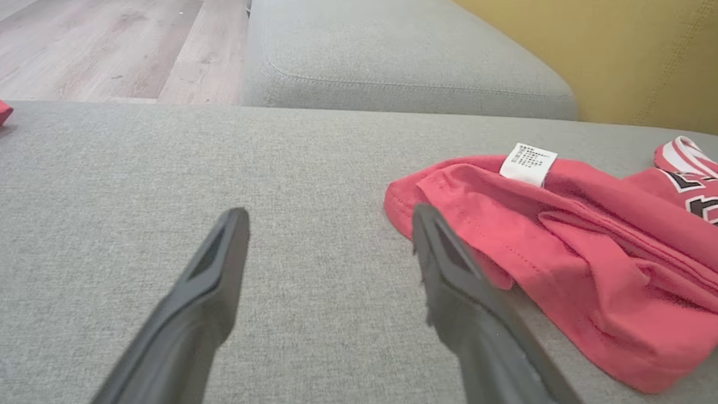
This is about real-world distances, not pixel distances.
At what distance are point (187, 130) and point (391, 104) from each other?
36.3 centimetres

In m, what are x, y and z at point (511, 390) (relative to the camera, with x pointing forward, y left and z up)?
(0.063, -0.022, -0.027)

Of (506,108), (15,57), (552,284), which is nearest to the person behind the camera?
(552,284)

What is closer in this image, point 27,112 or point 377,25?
point 27,112

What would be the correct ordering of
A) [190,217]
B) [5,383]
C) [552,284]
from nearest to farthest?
[5,383], [552,284], [190,217]

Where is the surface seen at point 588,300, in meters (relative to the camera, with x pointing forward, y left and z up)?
(0.227, -0.119, -0.051)

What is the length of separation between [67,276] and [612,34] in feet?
2.78

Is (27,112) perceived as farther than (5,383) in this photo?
Yes

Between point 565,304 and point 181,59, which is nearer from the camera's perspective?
point 565,304

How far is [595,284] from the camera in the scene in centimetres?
22.2

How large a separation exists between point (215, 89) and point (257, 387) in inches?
49.24

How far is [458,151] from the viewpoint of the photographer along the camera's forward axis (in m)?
0.38

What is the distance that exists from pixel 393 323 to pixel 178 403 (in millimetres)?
171

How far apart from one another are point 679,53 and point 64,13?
2113 millimetres

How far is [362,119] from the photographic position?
1.427 feet

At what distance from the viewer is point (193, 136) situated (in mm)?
352

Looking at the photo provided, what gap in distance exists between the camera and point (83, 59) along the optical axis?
1.31 m

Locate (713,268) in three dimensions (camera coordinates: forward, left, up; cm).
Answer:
(23.4, -19.0, -3.6)

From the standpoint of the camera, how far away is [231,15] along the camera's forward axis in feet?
6.44

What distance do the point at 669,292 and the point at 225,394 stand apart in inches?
9.28

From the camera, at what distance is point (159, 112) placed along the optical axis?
392 millimetres

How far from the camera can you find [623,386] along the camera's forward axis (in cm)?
22.1

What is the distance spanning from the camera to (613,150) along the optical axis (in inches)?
17.65
